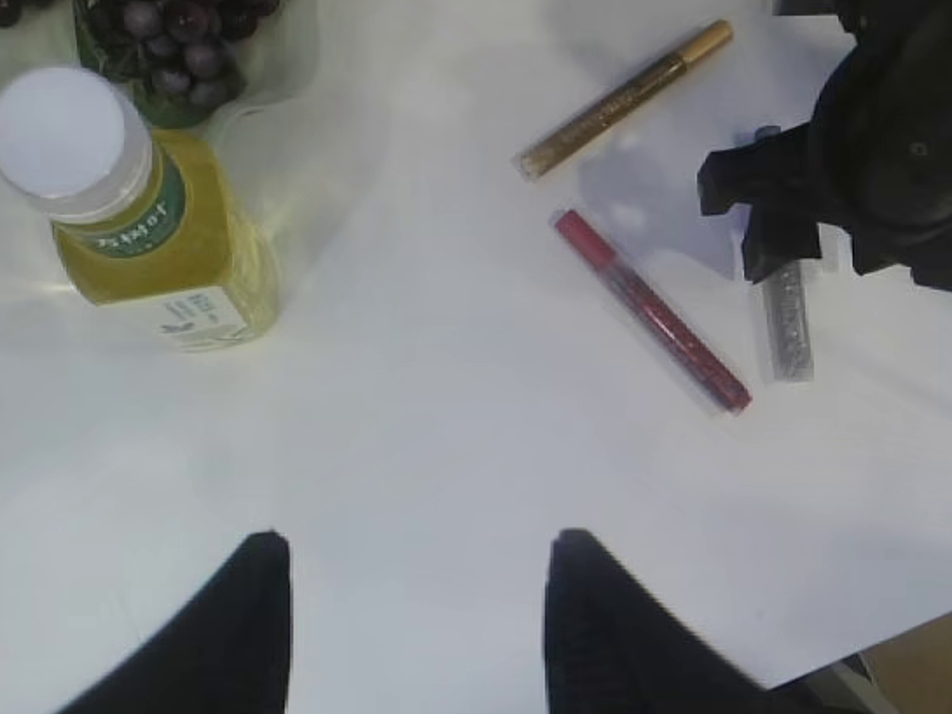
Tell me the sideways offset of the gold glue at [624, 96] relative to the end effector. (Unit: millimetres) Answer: The side offset from the fingertips to the gold glue at [624, 96] works out to 107 mm to the right.
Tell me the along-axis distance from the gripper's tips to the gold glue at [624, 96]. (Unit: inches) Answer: The forward distance from the fingertips along the gripper's pointing direction to the gold glue at [624, 96] is 14.1 in.
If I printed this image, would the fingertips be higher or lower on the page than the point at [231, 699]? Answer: The fingertips are higher in the image.
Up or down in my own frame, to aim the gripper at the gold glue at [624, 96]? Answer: For pointing at the gold glue at [624, 96], the required vertical shift in the gripper's own frame is up.
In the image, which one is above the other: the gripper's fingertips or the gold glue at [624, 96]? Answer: The gold glue at [624, 96] appears above the gripper's fingertips in the image.
